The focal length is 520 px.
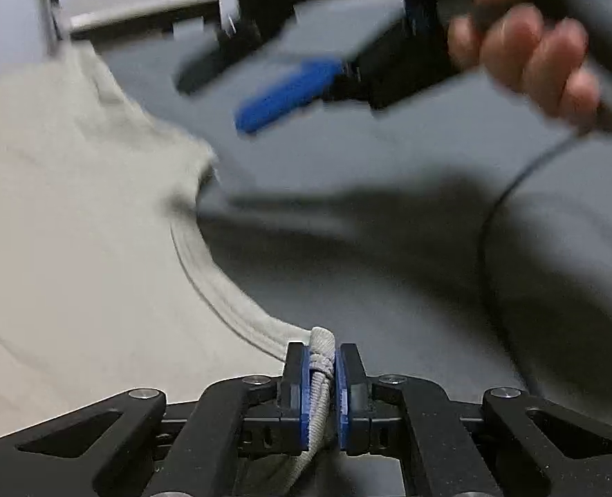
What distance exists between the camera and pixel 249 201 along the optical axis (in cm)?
33.1

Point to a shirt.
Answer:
(47,251)

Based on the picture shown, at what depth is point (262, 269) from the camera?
280 mm

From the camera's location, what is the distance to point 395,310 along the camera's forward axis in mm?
256

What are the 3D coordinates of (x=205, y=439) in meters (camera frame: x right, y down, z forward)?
(-0.017, 0.031, 0.081)

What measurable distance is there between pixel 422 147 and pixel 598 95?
249 mm

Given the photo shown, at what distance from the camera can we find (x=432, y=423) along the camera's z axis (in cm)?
8.5

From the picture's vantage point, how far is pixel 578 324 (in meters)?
0.24

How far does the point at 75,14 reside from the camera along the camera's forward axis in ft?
3.51

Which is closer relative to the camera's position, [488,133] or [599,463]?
[599,463]

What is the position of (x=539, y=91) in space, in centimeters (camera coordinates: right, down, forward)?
(8.0, -5.3, 16.1)

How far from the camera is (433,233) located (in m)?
0.31

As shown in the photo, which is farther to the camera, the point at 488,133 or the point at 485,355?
the point at 488,133

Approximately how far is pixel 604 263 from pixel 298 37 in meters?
0.48

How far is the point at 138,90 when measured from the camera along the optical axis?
0.49m

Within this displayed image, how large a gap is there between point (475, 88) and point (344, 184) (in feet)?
0.79

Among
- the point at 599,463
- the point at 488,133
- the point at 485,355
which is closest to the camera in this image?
the point at 599,463

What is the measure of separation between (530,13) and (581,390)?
164 mm
